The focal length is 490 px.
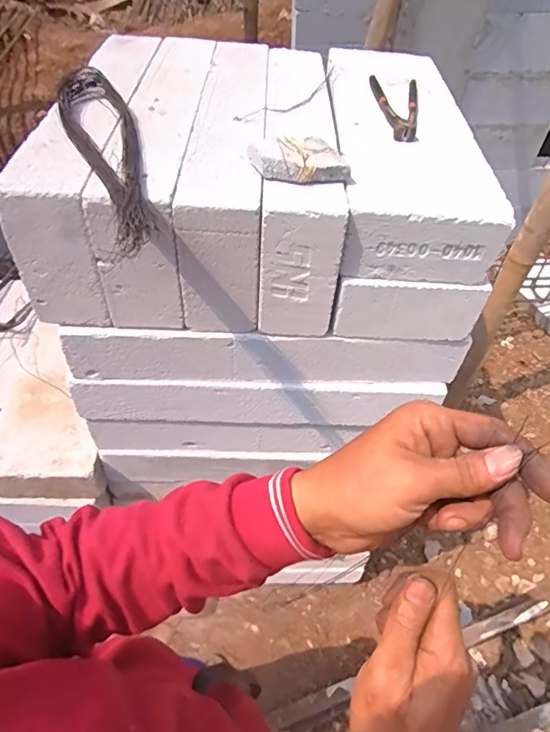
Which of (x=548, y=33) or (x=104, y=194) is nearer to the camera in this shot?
(x=104, y=194)

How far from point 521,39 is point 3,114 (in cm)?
225.4

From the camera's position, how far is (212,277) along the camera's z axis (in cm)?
62.3

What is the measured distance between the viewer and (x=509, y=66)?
1.70 m

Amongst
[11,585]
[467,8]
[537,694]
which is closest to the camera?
[11,585]

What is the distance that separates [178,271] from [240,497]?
1.223 ft

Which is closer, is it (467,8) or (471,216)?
(471,216)

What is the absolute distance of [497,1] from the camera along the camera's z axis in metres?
1.52

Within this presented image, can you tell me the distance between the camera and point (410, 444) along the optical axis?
27.6 centimetres

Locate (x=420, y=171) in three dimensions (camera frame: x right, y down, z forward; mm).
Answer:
(186, -250, 622)

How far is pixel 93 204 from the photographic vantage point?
1.785 ft

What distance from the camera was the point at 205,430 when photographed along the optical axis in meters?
0.84

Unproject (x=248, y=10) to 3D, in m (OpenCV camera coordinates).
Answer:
(-0.111, -1.468, 2.007)

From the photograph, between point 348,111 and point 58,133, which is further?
point 348,111

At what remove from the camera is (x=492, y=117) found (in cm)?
184.7

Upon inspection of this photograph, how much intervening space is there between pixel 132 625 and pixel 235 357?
0.42 meters

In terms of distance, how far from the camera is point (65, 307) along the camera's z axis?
659 mm

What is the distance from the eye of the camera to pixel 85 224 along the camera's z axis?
566 millimetres

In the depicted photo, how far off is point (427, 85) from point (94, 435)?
812mm

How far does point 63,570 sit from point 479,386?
190.1 cm

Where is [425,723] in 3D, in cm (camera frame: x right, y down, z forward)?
(8.4, 19.9, 27.5)

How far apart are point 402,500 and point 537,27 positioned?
197.1 cm

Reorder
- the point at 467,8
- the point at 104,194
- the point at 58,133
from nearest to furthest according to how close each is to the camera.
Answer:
the point at 104,194 < the point at 58,133 < the point at 467,8
